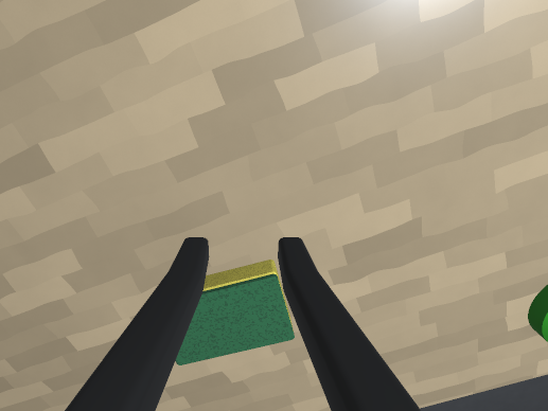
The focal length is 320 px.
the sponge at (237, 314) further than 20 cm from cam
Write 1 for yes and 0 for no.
1

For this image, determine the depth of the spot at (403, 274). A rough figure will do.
32 cm

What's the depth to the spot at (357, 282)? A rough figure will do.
32 cm

